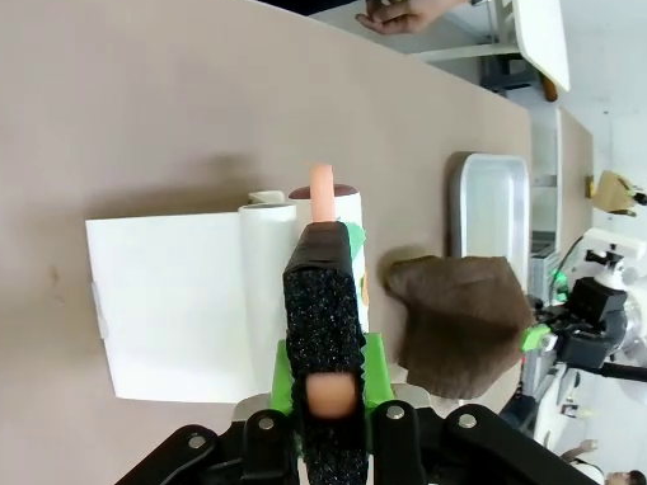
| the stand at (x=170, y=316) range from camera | 8.7 in. |
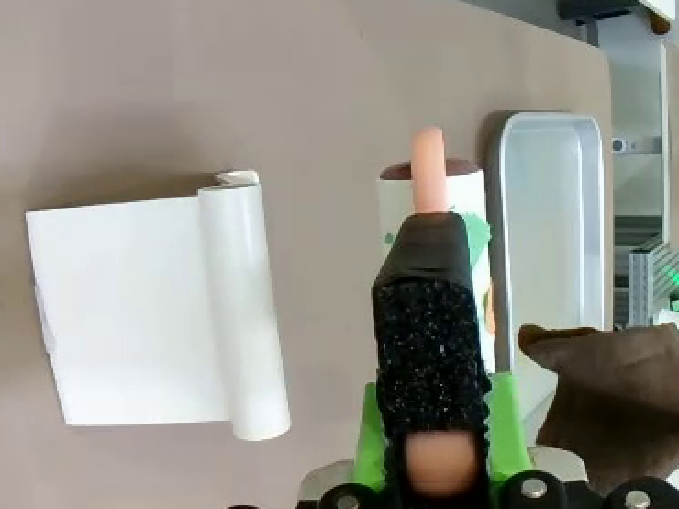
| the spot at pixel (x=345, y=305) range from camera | 18.0 in. |
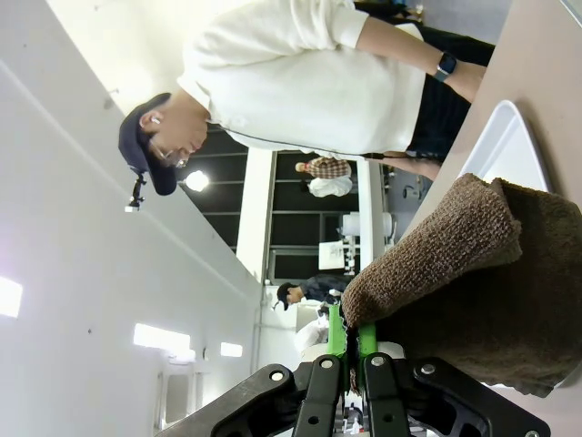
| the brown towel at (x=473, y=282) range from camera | 5.4 in. |
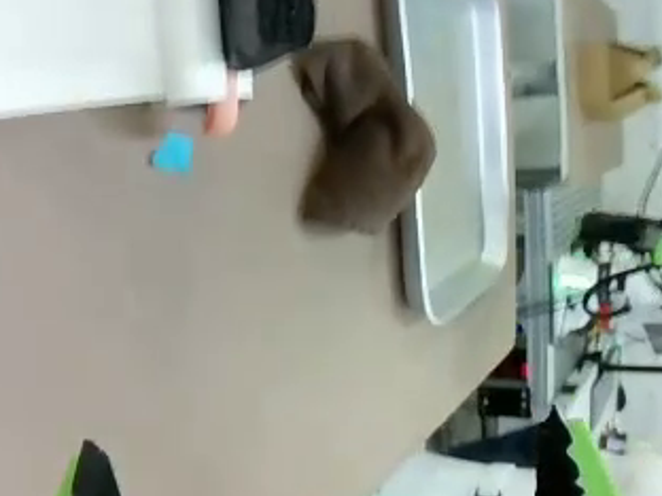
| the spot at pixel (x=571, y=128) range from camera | 84.1 in. |
